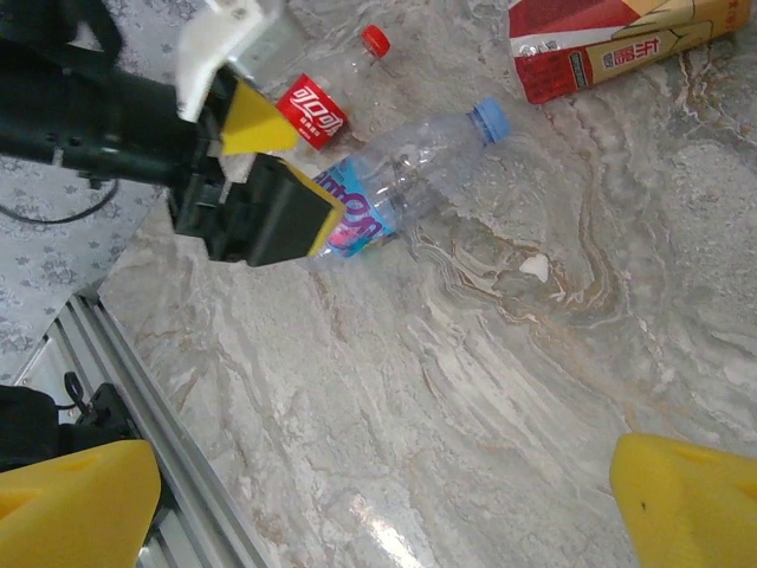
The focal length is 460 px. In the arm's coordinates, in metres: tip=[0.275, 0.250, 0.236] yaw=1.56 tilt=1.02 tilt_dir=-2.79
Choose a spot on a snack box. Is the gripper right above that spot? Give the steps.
Snack box: pixel (591, 49)
Going straight down, the gripper lands at: (578, 496)
Gap right in the image ≈ 0.073 m
Gap up in the image ≈ 0.267 m
Image right, in the arm's axes = (cos(yaw), sin(yaw)) = (cos(1.56), sin(1.56)) = (0.011, 1.000)
Image up, in the arm's axes = (-sin(yaw), cos(yaw)) = (-1.000, 0.011)
Move = gap right * image right + gap up * image up = 0.073 * (0.011, 1.000) + 0.267 * (-1.000, 0.011) = (-0.266, 0.076) m
Target = tip + move = (0.275, 0.250) + (-0.266, 0.076) = (0.009, 0.326) m
Length of the move = sqrt((-0.266)^2 + 0.076^2) = 0.277 m
Lined up (within 0.02 m)? 0.277 >= 0.02, so no
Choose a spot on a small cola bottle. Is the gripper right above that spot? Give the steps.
Small cola bottle: pixel (314, 107)
Going straight down, the gripper lands at: (578, 496)
Gap right in the image ≈ -0.160 m
Gap up in the image ≈ 0.343 m
Image right, in the arm's axes = (cos(yaw), sin(yaw)) = (cos(1.56), sin(1.56)) = (0.011, 1.000)
Image up, in the arm's axes = (-sin(yaw), cos(yaw)) = (-1.000, 0.011)
Move = gap right * image right + gap up * image up = -0.160 * (0.011, 1.000) + 0.343 * (-1.000, 0.011) = (-0.345, -0.156) m
Target = tip + move = (0.275, 0.250) + (-0.345, -0.156) = (-0.070, 0.094) m
Length of the move = sqrt((-0.345)^2 + (-0.156)^2) = 0.379 m
Lined up (within 0.02 m)? 0.379 >= 0.02, so no
